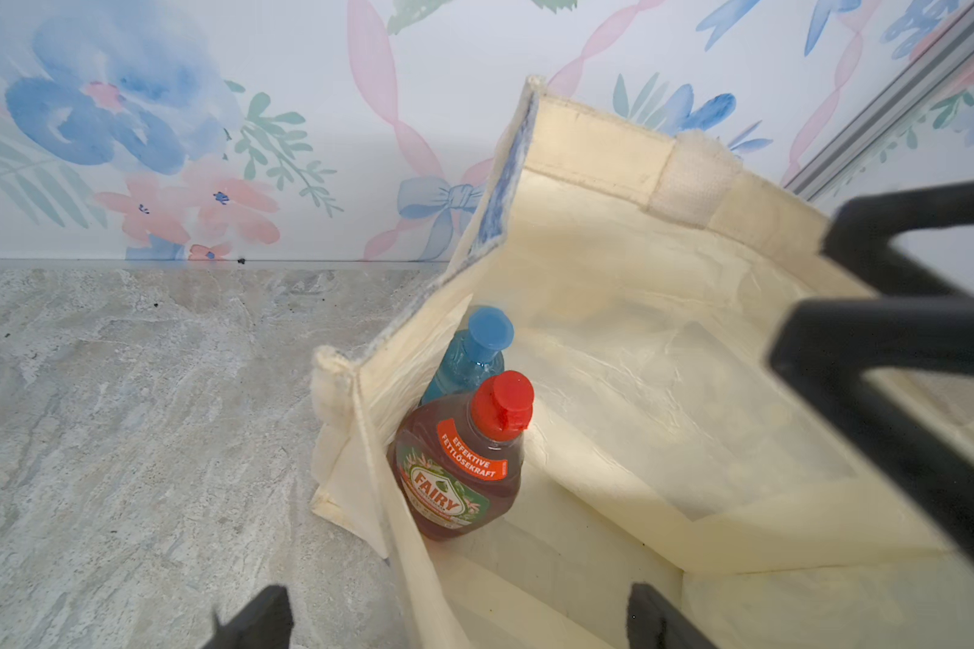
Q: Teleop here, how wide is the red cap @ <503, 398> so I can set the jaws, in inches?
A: Best guess: 1.2 in.
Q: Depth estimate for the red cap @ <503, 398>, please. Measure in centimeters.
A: Estimated at 19.4 cm.
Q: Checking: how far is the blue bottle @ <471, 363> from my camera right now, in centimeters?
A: The depth is 26.9 cm.
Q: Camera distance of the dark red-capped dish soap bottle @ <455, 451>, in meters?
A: The depth is 0.225 m.
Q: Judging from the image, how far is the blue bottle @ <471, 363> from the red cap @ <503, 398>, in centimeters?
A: Roughly 7.8 cm in a straight line.
